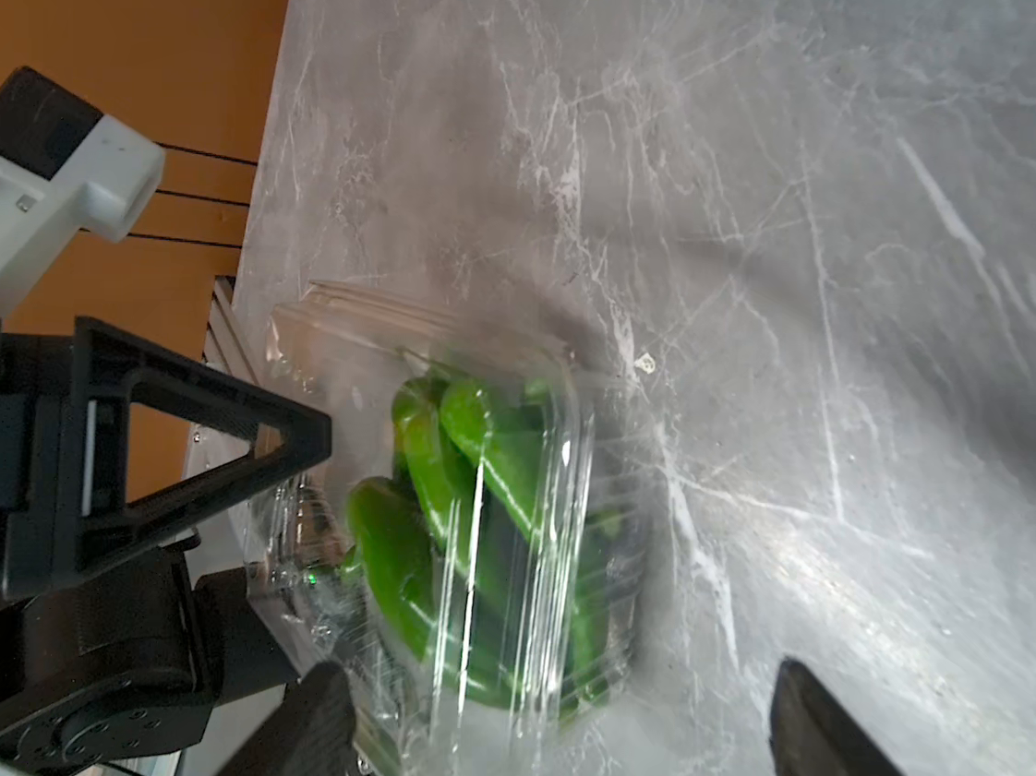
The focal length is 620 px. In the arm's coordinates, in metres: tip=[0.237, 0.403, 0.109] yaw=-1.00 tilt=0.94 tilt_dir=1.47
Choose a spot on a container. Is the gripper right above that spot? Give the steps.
Container: at (442, 510)
Where the gripper would land: (827, 576)
Gap right in the picture ~ -0.104 m
Gap up in the picture ~ 0.006 m
Picture right, in the arm's axes = (cos(yaw), sin(yaw)) = (cos(-1.00), sin(-1.00)) = (0.540, -0.841)
Picture up, in the arm's axes = (-sin(yaw), cos(yaw)) = (0.841, 0.540)
Move = gap right * picture right + gap up * picture up = -0.104 * (0.540, -0.841) + 0.006 * (0.841, 0.540) = (-0.051, 0.091) m
Goal = tip + move = (0.237, 0.403) + (-0.051, 0.091) = (0.186, 0.494) m
Length of the move = sqrt((-0.051)**2 + 0.091**2) = 0.104 m
Lined up (within 0.02 m)? 0.104 >= 0.02, so no
